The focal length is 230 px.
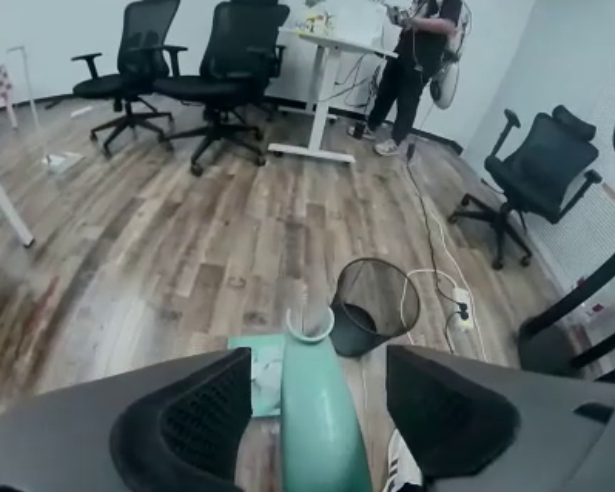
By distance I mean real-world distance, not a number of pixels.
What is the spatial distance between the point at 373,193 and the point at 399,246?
430 millimetres

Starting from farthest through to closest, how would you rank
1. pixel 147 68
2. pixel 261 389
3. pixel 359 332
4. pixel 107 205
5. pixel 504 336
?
1. pixel 147 68
2. pixel 107 205
3. pixel 504 336
4. pixel 261 389
5. pixel 359 332

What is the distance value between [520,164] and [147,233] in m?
2.254

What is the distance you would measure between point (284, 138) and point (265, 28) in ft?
2.577

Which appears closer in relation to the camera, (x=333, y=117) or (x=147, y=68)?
(x=147, y=68)

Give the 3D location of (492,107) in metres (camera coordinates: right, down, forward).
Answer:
(2.024, -1.524, 1.878)

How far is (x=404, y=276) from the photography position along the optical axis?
63.1cm

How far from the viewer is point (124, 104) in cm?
122.2

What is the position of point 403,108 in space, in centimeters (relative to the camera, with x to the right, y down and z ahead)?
(73.1, -106.2, 154.5)

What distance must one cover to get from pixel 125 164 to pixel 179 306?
106.4 centimetres

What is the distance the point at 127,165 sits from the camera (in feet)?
3.843

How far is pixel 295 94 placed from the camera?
2.216 meters

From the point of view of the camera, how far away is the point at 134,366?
22.76 inches

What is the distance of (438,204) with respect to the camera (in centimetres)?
146.3

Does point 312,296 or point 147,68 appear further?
point 147,68

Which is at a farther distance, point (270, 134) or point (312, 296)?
point (270, 134)

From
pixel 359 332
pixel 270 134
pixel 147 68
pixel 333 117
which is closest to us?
pixel 359 332

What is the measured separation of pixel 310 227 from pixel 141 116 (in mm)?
1523

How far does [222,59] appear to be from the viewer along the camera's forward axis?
1.198 metres

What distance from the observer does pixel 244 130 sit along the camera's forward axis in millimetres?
1468

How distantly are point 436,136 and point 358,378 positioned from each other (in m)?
2.847

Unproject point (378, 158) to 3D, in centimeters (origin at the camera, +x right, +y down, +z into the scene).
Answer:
(56.9, -71.0, 174.8)

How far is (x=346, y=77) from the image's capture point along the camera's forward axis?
80.85 inches
